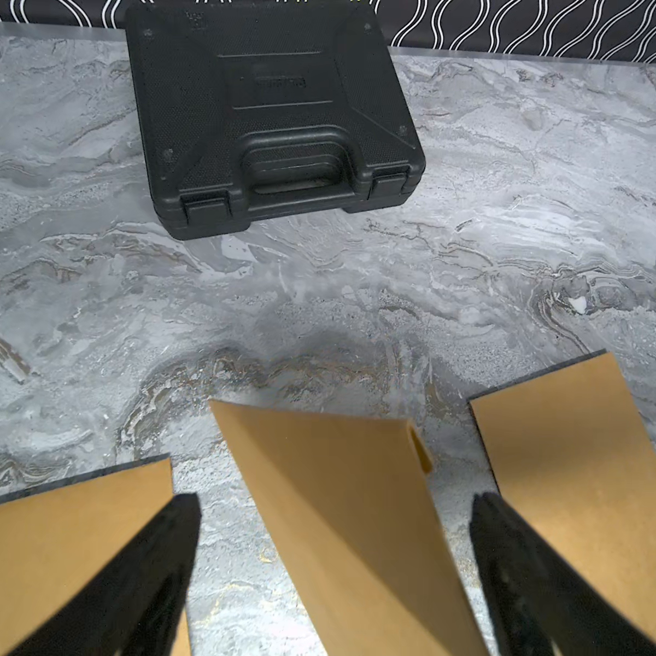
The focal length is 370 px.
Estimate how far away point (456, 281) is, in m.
0.370
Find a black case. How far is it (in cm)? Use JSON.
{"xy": [275, 121], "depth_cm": 29.8}
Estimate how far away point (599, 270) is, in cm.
41.0
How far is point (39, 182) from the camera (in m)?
0.311
